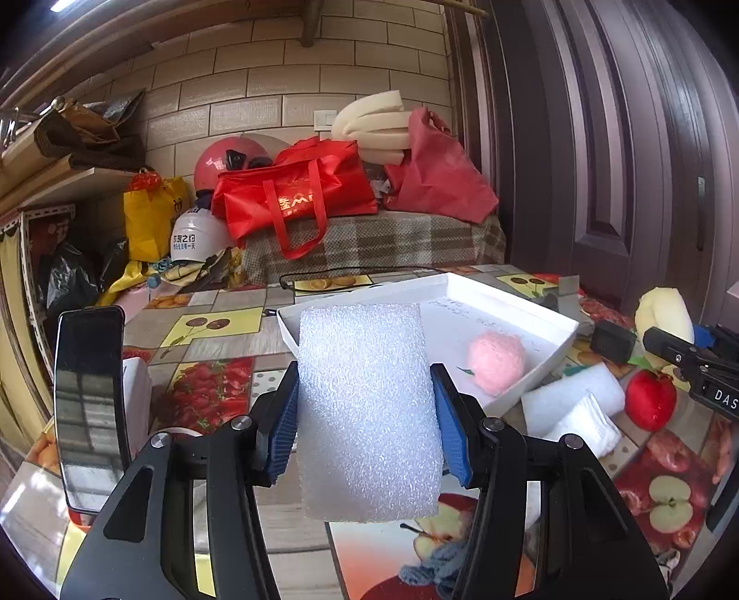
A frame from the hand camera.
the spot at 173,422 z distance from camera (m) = 0.200
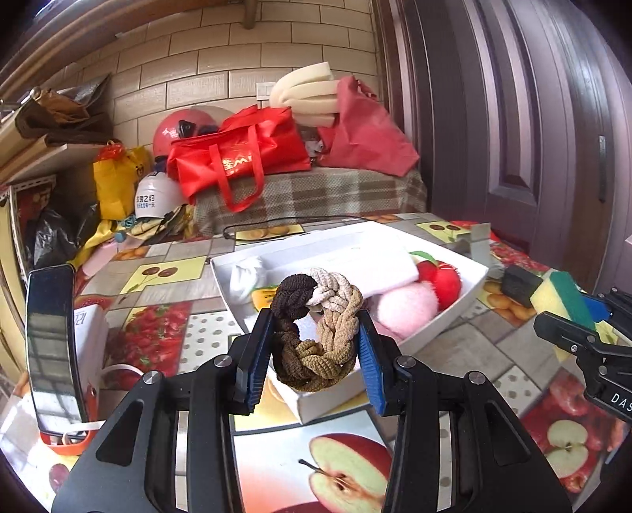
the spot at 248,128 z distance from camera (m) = 0.572
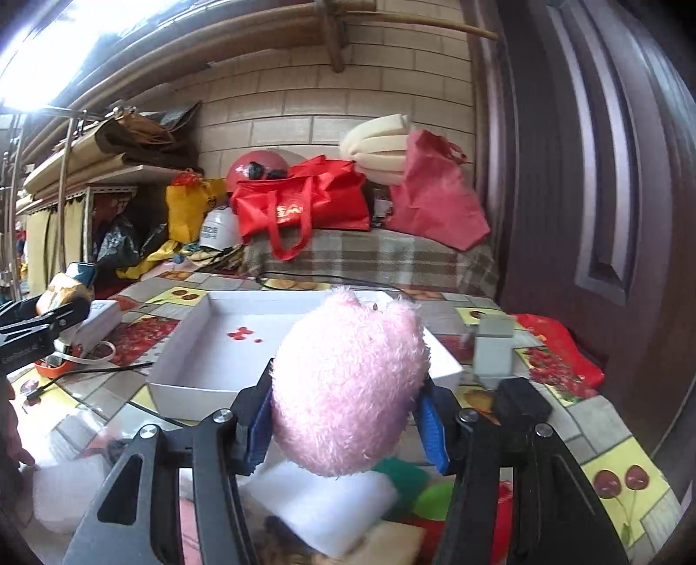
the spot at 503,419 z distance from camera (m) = 0.210
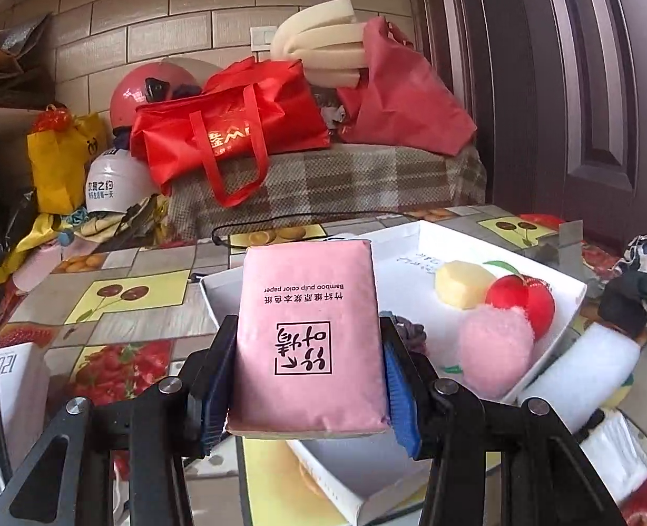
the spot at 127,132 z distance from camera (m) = 0.597
